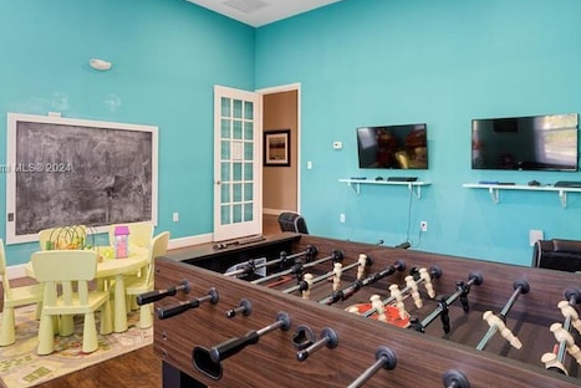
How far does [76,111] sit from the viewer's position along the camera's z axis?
14.5 ft

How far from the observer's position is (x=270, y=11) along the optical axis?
5.58 meters

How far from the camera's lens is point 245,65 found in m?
6.20

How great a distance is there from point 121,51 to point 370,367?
16.5 feet

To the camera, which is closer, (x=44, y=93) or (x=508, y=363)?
(x=508, y=363)

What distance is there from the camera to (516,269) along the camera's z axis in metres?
1.26

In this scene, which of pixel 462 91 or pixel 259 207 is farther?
pixel 259 207

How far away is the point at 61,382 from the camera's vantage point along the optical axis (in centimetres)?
225

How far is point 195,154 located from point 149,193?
0.90 meters

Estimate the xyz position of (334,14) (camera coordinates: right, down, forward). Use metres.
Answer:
(0.63, -2.59, 5.24)

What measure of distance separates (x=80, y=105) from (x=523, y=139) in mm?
4866

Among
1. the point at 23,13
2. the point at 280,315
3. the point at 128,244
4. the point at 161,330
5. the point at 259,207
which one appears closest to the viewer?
the point at 280,315

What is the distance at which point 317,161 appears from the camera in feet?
18.5

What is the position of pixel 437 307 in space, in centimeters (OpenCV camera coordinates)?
(48, 37, 124)

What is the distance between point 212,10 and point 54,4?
215 centimetres

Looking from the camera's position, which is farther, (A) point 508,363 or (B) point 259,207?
(B) point 259,207

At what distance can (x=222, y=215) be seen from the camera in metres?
6.04

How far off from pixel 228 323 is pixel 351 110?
174 inches

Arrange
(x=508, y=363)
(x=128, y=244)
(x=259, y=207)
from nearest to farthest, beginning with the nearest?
(x=508, y=363)
(x=128, y=244)
(x=259, y=207)

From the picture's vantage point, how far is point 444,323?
1.12 meters

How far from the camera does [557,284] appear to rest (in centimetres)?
118

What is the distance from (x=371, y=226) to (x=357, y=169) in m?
0.79

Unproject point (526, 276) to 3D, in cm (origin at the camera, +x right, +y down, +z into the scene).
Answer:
(78, 27, 124)
